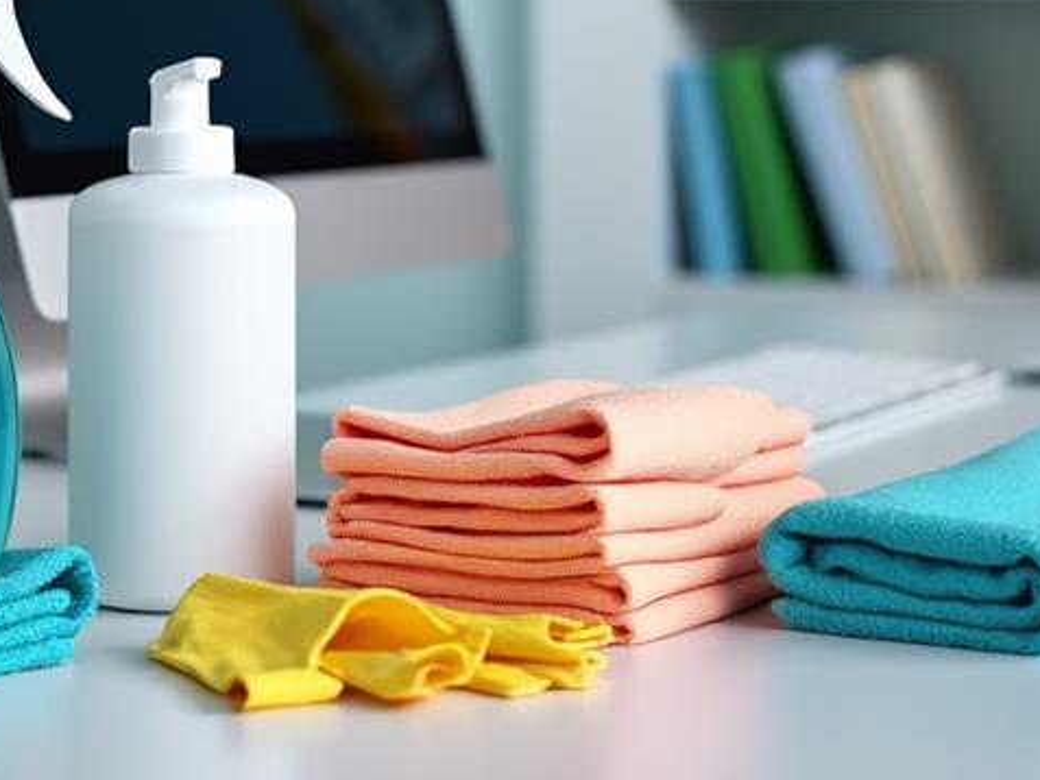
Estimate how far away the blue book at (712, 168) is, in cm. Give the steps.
Endpoints: (681, 58), (723, 280)
Physical size ≈ 28.8 cm
Size in the image = sqrt((723 - 681)^2 + (280 - 58)^2) = 226 px
Focal length ≈ 2610 px
Distance from the camera = focal length * physical size / size in the image = 2610 * 28.8 / 226 = 332.6 cm
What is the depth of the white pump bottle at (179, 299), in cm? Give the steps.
Endpoints: (175, 62), (172, 609)
Physical size ≈ 17.9 cm
Size in the image = sqrt((175 - 172)^2 + (609 - 62)^2) = 547 px
Distance from the camera = focal length * physical size / size in the image = 2610 * 17.9 / 547 = 85.4 cm
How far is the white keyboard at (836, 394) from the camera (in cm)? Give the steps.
Endpoints: (673, 374), (983, 406)
Physical size ≈ 16.7 cm
Size in the image = sqrt((983 - 673)^2 + (406 - 374)^2) = 312 px
Distance from the camera = focal length * physical size / size in the image = 2610 * 16.7 / 312 = 139.7 cm
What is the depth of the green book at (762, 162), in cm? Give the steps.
Endpoints: (740, 47), (790, 278)
Physical size ≈ 29.6 cm
Size in the image = sqrt((790 - 740)^2 + (278 - 47)^2) = 236 px
Distance from the camera = focal length * physical size / size in the image = 2610 * 29.6 / 236 = 327.4 cm
